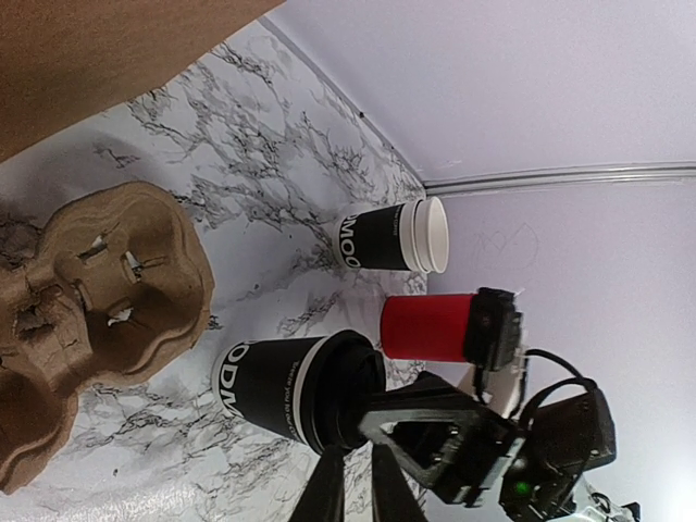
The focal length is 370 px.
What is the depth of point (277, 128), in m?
0.362
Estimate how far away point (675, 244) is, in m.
0.591
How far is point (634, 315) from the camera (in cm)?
62.0
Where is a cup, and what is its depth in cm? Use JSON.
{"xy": [405, 236], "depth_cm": 39.0}
